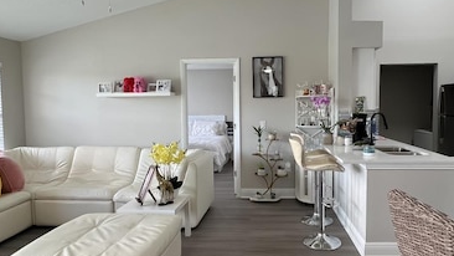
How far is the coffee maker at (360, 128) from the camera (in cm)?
409.8
